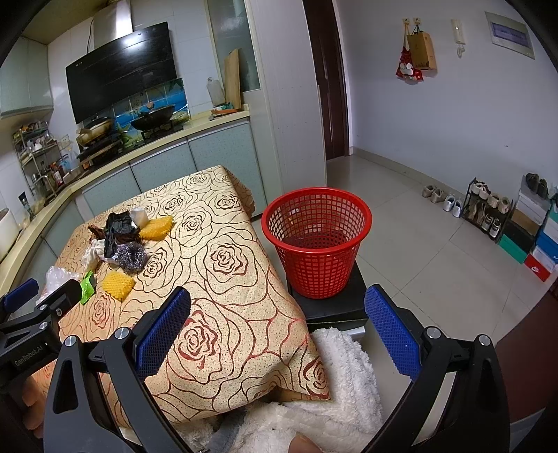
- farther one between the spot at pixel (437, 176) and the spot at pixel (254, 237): spot at pixel (437, 176)
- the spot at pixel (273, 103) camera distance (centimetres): 90.8
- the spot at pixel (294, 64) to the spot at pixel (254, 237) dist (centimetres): 95.8
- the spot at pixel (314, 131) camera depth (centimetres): 108.8
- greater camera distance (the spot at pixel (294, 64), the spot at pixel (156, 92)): spot at pixel (156, 92)
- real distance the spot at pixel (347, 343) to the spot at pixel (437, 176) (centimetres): 189.7
